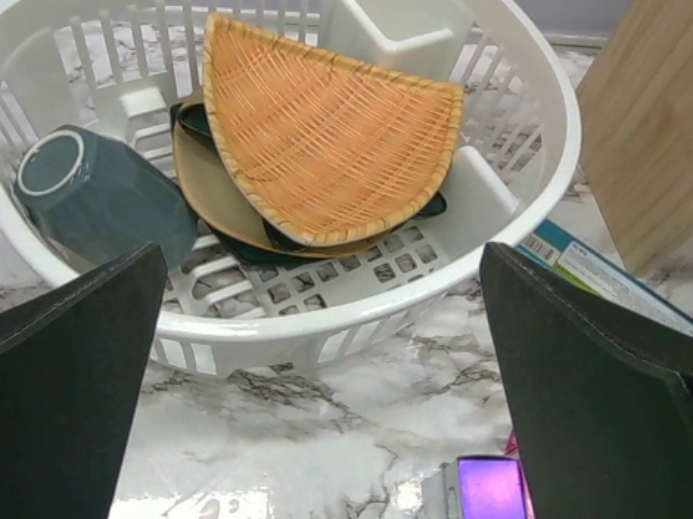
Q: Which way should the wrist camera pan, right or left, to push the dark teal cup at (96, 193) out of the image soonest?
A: Right.
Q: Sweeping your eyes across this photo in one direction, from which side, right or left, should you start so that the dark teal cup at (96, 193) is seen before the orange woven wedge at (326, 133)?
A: Left.
